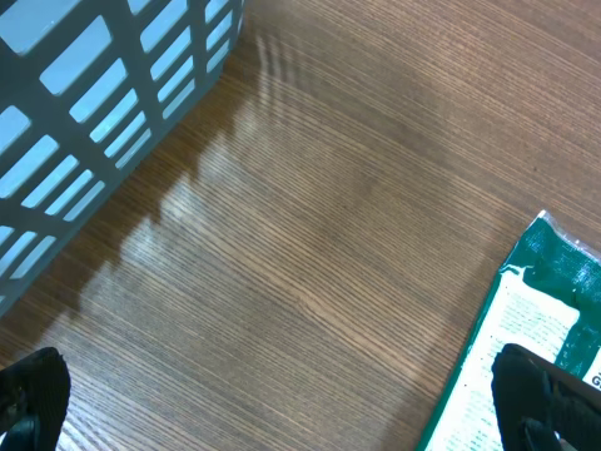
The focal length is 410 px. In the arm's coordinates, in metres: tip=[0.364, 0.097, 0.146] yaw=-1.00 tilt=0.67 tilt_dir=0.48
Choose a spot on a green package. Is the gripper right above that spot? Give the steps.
Green package: pixel (569, 307)
Going straight down, the gripper lands at: (262, 334)
Gap right in the picture ~ 0.194 m
Gap up in the picture ~ 0.018 m
Picture right, in the arm's axes = (cos(yaw), sin(yaw)) = (cos(-1.00), sin(-1.00)) = (0.540, -0.841)
Picture up, in the arm's axes = (-sin(yaw), cos(yaw)) = (0.841, 0.540)
Move = gap right * picture right + gap up * picture up = 0.194 * (0.540, -0.841) + 0.018 * (0.841, 0.540) = (0.120, -0.153) m
Target = tip + move = (0.364, 0.097) + (0.120, -0.153) = (0.484, -0.056) m
Distance to move = sqrt(0.120**2 + (-0.153)**2) = 0.194 m
Lined up (within 0.02 m)? 0.194 >= 0.02, so no
